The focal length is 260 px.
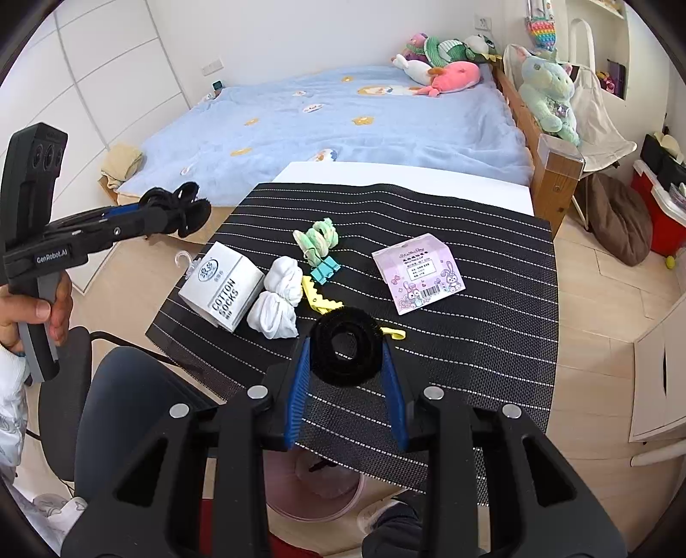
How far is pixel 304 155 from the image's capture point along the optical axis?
0.575 meters

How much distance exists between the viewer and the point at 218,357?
22.9cm

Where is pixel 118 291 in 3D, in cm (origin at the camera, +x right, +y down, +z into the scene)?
(-133.9, 7.5, 115.5)

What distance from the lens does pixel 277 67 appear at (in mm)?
1289

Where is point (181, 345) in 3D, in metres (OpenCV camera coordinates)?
(-0.176, 0.073, 0.244)

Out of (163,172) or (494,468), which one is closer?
(494,468)

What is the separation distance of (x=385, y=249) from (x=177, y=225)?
189 mm

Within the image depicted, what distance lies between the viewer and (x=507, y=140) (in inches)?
15.09

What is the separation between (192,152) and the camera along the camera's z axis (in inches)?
34.27

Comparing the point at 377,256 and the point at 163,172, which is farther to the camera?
the point at 163,172

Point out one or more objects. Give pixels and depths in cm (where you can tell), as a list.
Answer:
- dark chair [63,422]
- black coiled velcro roll [346,346]
- pink sticker packet [418,272]: 21.9 cm
- yellow clip [317,295]: 22.4 cm
- blue cover [343,124]: 68.8 cm
- mat [493,344]: 18.3 cm

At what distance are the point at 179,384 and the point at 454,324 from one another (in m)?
0.361

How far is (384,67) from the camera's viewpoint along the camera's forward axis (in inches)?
40.33

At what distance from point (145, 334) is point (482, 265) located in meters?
0.404

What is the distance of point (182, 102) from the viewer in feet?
5.295

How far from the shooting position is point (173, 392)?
277 millimetres

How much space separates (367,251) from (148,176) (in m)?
1.163

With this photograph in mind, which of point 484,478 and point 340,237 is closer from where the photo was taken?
point 484,478
